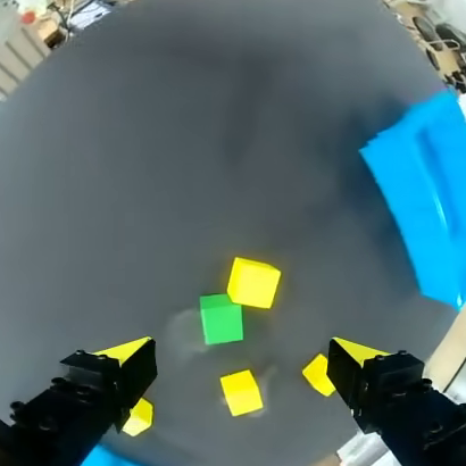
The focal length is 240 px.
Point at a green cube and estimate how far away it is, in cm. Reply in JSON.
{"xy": [222, 318], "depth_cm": 17.1}
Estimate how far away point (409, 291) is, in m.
0.244
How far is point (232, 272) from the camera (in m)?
0.190
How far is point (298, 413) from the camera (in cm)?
23.4
